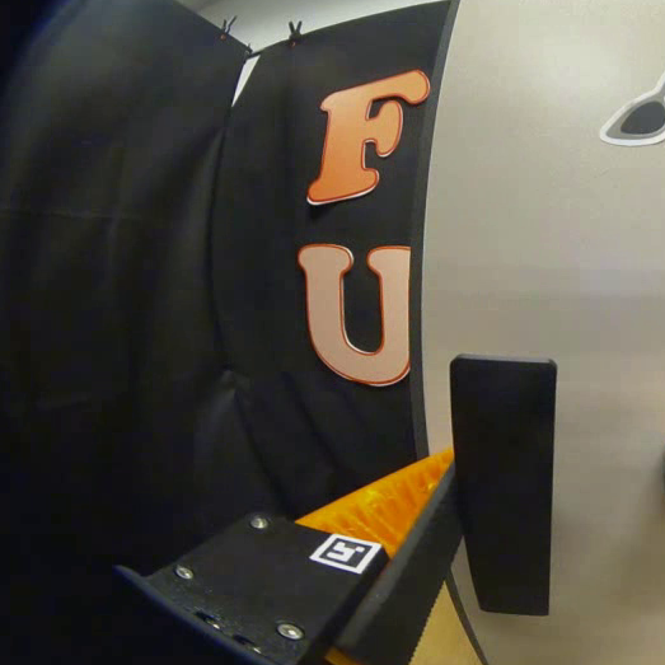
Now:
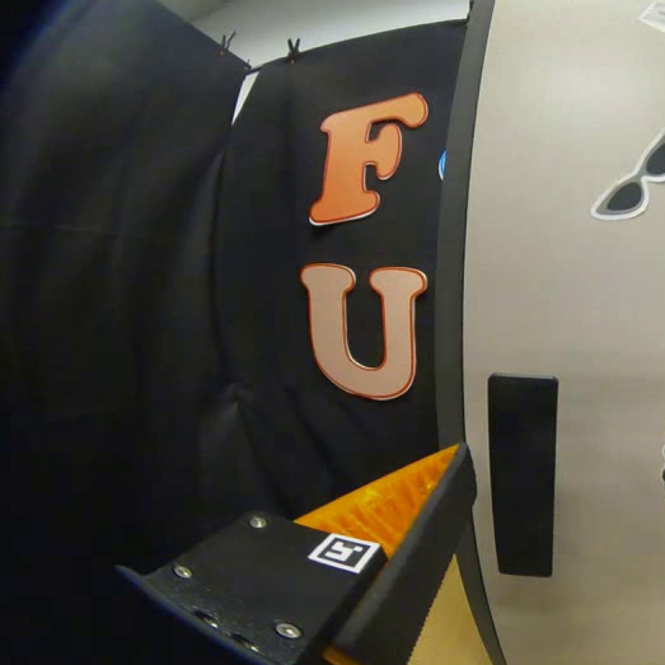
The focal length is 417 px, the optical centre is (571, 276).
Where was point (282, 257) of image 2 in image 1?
[280, 238]
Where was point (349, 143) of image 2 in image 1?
[348, 121]
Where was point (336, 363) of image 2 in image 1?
[333, 347]
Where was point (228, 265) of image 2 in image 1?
[225, 248]
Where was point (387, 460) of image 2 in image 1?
[386, 451]
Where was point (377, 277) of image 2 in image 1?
[374, 257]
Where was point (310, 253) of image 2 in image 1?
[308, 234]
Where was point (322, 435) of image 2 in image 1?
[319, 423]
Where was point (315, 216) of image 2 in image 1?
[314, 196]
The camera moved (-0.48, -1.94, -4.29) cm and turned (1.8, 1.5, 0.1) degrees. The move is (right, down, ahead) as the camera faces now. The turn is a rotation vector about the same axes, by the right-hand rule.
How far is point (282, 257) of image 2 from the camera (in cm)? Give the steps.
Same point in image 1: (280, 238)
Lens distortion: too large to triangulate
Depth ≈ 77.6 cm
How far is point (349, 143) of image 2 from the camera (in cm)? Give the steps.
Same point in image 1: (348, 121)
Lens distortion: too large to triangulate
Depth ≈ 79.5 cm
